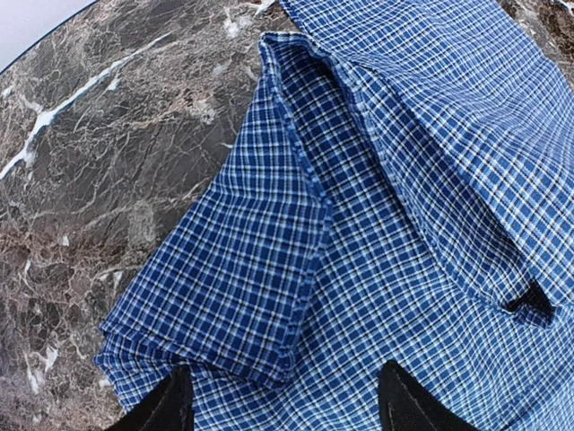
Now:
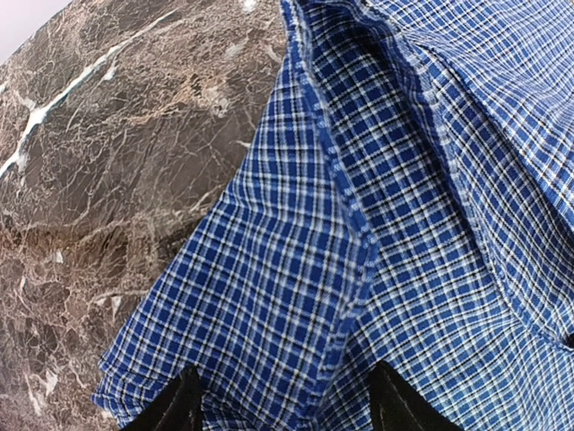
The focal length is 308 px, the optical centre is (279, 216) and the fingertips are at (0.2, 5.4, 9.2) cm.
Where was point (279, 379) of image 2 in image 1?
[259, 322]
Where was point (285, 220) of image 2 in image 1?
[262, 199]
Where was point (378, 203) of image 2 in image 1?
[330, 188]
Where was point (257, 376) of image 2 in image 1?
[237, 324]
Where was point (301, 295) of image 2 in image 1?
[276, 251]
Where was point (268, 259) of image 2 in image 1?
[248, 228]
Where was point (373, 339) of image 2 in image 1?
[331, 298]
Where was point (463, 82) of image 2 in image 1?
[397, 94]
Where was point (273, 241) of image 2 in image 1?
[252, 214]
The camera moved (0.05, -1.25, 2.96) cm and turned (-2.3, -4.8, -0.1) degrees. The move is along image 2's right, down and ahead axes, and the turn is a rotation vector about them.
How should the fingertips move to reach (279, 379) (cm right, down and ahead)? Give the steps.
Match in image 1: (259, 322)
Lens distortion: too large to triangulate
Depth ≈ 7.8 cm
Right of the camera ≈ 0.0 cm
Down from the camera ≈ 4.5 cm
From the fingertips = (right, down, depth) - fingertips = (0.0, 4.5, 7.8) - (0.2, 5.4, 9.2) = (-0.2, -0.9, -1.4) cm
Between the fingers? maybe
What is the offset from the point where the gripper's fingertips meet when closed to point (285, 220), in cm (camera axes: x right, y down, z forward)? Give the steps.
Match in image 1: (262, 199)
Lens distortion: small
Without the rotation = (262, 199) rotated by (2.3, 4.8, 0.1) degrees = (288, 187)
Shift in y = 187 - 220 = -33 px
Pixels from centre = 187 - 216 = -29 px
Depth = (focal length × move down - pixels from centre × move ahead) / shift = (308 × (-1.25) - (-29) × 2.96) / (-33) = (-385 - (-85.84)) / (-33) = -299.16 / (-33) = 9.1 cm
Right of the camera = (x - centre x) × depth / focal length = (285 - 279) × 9.1 / 308 = 0.2 cm
Down from the camera = (y - centre y) × depth / focal length = (220 - 216) × 9.1 / 308 = 0.1 cm
From the fingertips = (right, down, depth) - fingertips = (0.2, 0.1, 9.1) - (0.2, 5.4, 9.2) = (0.0, -5.3, -0.1) cm
Between the fingers? no
